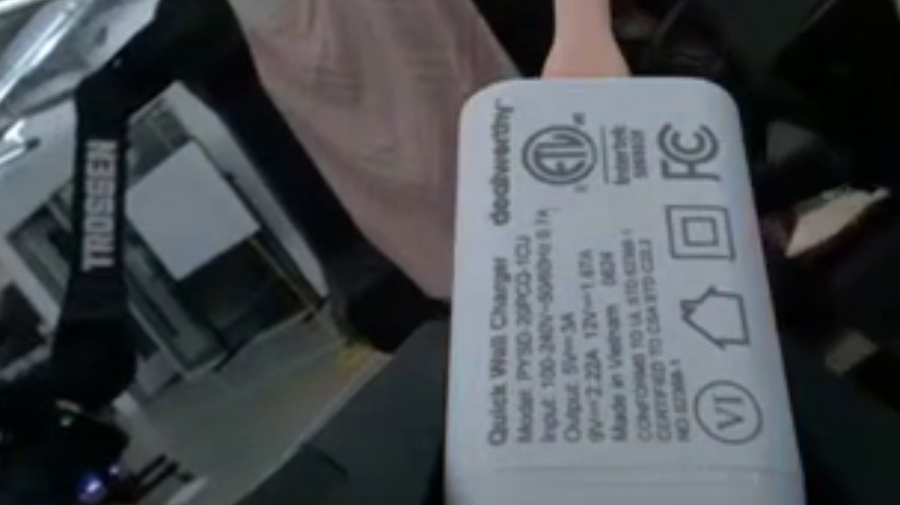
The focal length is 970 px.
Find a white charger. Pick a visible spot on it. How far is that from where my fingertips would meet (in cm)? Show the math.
Where the fingertips would meet: pixel (593, 366), depth ≈ 10.9 cm
White charger: pixel (625, 494), depth ≈ 6.9 cm
Forward = object depth − fingertip depth = 6.9 − 10.9 = -4.0 cm
Right of the fingertips ≈ -0.2 cm
Down from the fingertips ≈ 0.2 cm
Distance = √(forward² + right² + down²) = √((-4.0)² + (-0.2)² + 0.2²) = 4.0 cm
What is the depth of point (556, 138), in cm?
8.6
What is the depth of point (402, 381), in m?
0.09
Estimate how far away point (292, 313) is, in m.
5.65
